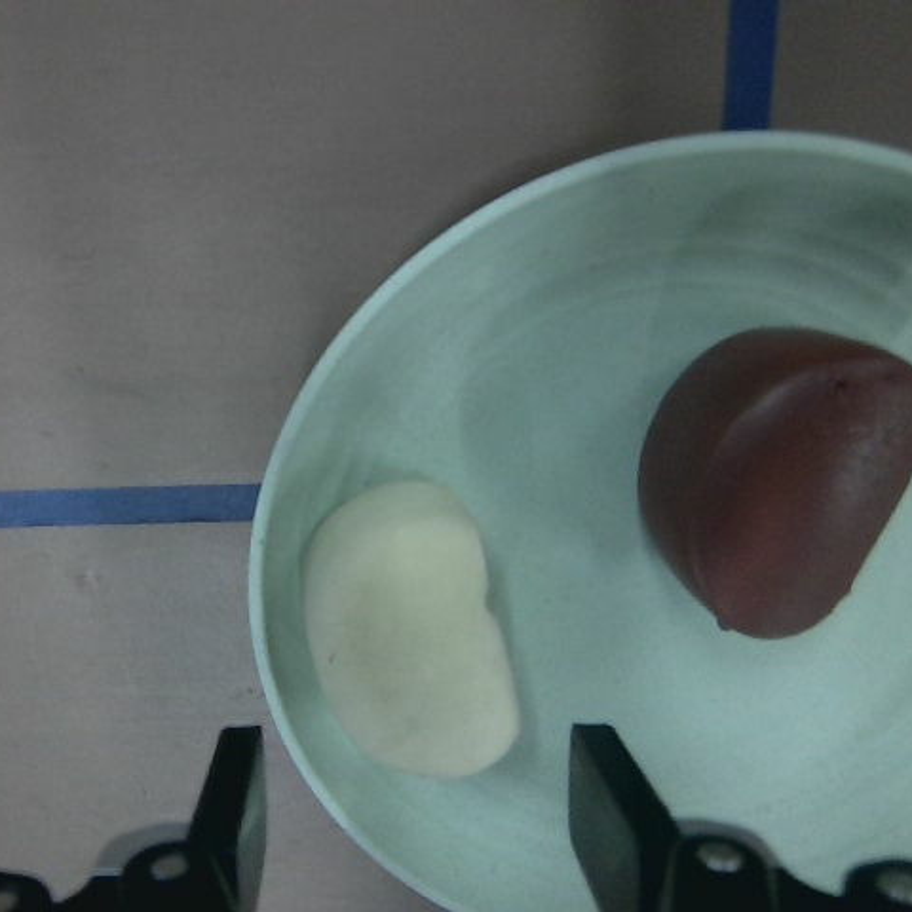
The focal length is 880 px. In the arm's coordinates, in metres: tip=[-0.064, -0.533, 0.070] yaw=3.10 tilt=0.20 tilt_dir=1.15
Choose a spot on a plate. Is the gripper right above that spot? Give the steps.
Plate: pixel (504, 371)
Where the gripper would land: (415, 689)
Error right in the picture ≈ 0.019 m
Error up in the picture ≈ 0.062 m
Picture right, in the arm's axes = (cos(yaw), sin(yaw)) = (cos(3.10), sin(3.10)) = (-0.999, 0.042)
Picture up, in the arm's axes = (-sin(yaw), cos(yaw)) = (-0.042, -0.999)
Move = error right × picture right + error up × picture up = 0.019 × (-0.999, 0.042) + 0.062 × (-0.042, -0.999) = (-0.022, -0.061) m
Goal = tip + move = (-0.064, -0.533) + (-0.022, -0.061) = (-0.086, -0.594) m
Length of the move = √((-0.022)² + (-0.061)²) = 0.065 m
Lined up (within 0.02 m)? 0.065 ≥ 0.02, so no
